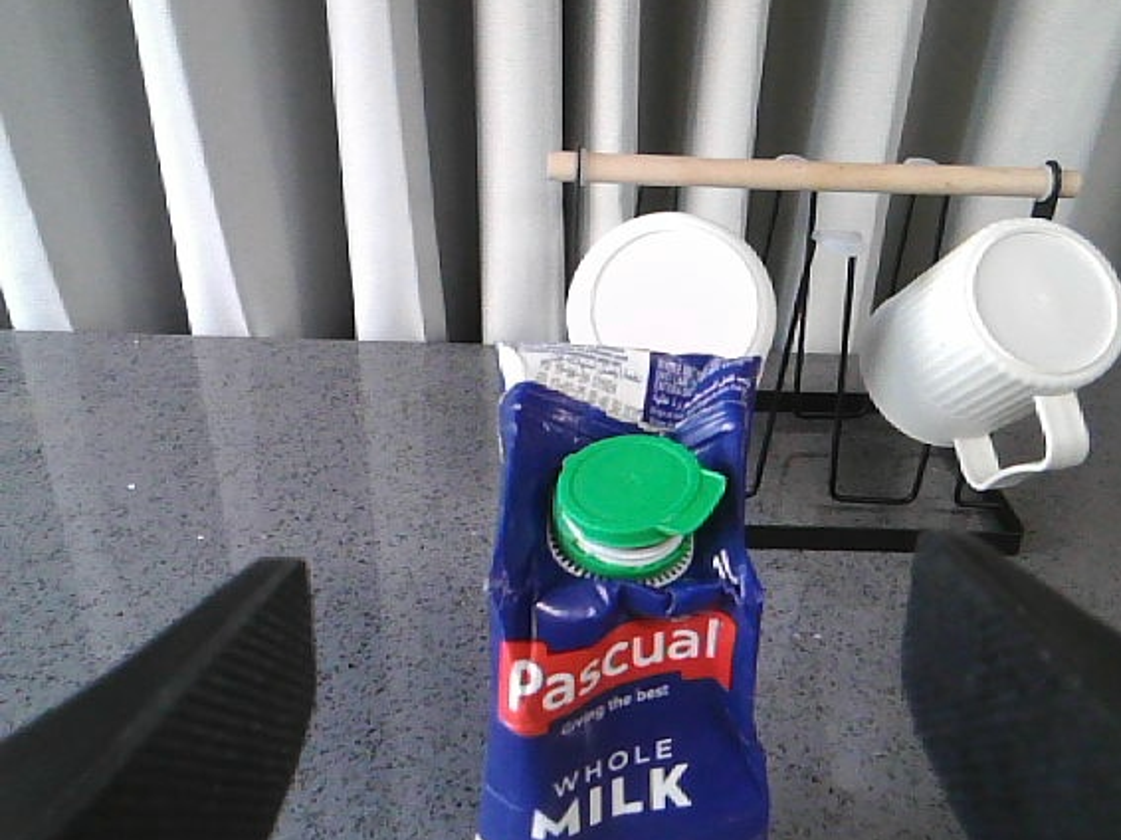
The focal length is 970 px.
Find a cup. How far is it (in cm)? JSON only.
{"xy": [1015, 323], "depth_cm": 39.1}
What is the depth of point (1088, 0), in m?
0.544
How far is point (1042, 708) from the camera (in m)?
0.081
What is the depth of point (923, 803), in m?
0.357
